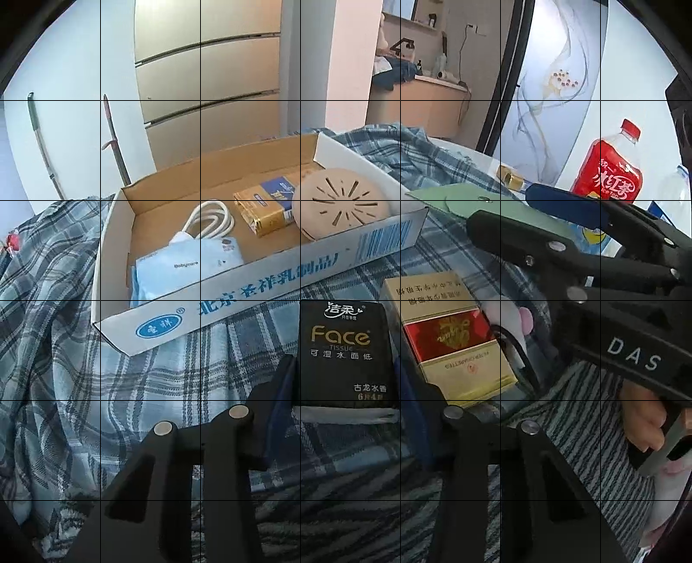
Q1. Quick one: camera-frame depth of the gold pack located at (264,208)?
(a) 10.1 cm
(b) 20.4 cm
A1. b

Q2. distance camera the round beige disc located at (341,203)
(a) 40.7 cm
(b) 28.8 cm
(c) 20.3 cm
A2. c

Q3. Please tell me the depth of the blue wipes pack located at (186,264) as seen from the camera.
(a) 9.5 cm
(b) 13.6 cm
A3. b

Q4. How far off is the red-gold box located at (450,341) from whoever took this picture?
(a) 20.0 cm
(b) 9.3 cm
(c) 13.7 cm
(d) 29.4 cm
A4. c

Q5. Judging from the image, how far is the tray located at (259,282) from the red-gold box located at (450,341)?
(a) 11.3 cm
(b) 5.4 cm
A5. a

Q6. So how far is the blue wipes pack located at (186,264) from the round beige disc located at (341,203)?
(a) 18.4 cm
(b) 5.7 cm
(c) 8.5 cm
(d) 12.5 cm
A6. d

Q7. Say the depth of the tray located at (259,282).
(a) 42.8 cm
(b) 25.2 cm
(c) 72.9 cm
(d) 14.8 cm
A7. d

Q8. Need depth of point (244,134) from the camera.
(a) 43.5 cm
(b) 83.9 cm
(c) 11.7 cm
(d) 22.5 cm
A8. b

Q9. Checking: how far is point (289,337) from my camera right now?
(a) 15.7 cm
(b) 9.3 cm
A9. a

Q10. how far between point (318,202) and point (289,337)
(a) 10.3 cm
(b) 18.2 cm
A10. a

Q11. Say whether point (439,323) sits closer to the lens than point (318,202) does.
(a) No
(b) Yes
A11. b

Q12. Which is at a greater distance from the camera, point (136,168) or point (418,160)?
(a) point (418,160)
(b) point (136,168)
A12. b

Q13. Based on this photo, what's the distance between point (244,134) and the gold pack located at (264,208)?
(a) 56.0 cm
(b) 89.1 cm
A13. b

